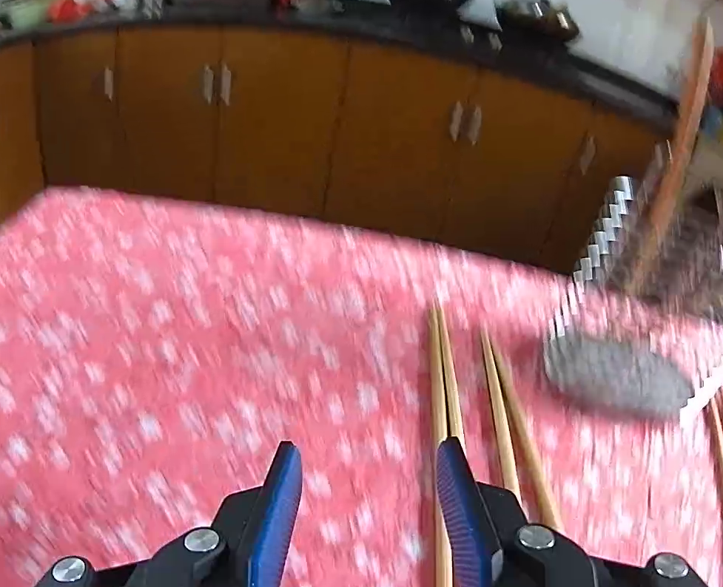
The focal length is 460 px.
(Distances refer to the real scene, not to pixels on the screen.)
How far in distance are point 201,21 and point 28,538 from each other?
140.2cm

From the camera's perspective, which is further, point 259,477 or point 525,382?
point 525,382

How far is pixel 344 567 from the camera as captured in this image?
0.561ft

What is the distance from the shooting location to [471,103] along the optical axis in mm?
1247

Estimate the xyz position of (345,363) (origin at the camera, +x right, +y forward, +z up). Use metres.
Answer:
(-0.010, 0.273, -0.042)

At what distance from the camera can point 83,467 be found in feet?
0.594

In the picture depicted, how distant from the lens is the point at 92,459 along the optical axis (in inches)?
7.33

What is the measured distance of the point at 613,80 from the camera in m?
1.593

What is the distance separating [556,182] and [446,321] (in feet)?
4.074

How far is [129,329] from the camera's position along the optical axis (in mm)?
262

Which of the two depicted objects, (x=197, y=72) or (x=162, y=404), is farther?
(x=197, y=72)

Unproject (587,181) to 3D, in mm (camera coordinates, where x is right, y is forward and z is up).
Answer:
(733, 1340, 382)

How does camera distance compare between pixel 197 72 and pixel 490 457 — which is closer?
pixel 490 457

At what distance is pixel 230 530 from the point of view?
3.03 inches

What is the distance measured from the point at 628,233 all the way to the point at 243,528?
24.8 cm

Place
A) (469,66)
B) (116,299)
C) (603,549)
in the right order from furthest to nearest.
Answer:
(469,66) > (116,299) > (603,549)

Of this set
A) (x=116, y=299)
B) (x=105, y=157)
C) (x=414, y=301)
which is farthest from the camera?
(x=105, y=157)

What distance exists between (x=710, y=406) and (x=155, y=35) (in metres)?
1.561

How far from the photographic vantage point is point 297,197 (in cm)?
147.8

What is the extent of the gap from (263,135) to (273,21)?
37.0 cm

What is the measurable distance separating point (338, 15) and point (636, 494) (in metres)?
1.615

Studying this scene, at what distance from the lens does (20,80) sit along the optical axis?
3.735 feet

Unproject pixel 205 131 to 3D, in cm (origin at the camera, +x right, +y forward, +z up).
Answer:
(-49.9, 134.9, 52.8)
